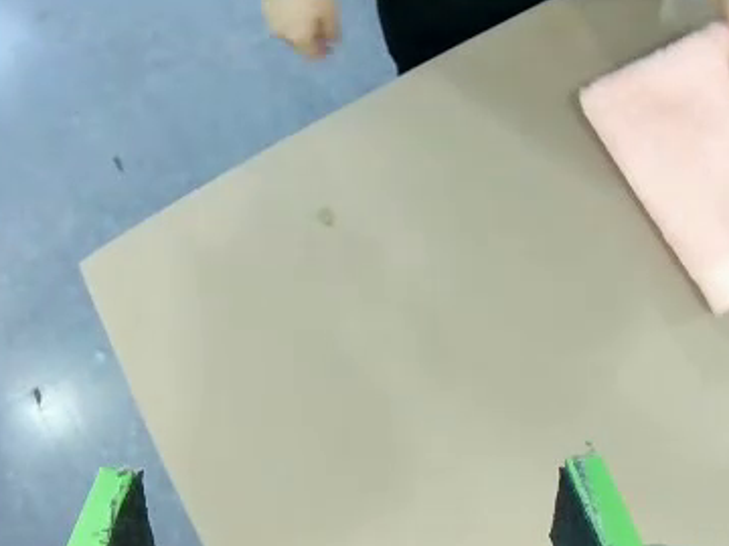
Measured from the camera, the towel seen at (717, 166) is 65.1 centimetres away.
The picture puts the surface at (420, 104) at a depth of 76.1 centimetres.
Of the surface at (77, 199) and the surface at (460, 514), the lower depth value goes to the surface at (460, 514).
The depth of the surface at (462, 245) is 71.1 centimetres.
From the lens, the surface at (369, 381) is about 68.5 centimetres away.
